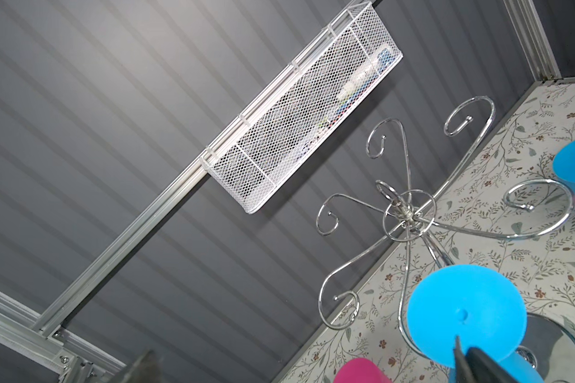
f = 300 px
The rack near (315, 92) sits 53.0 centimetres from the camera.
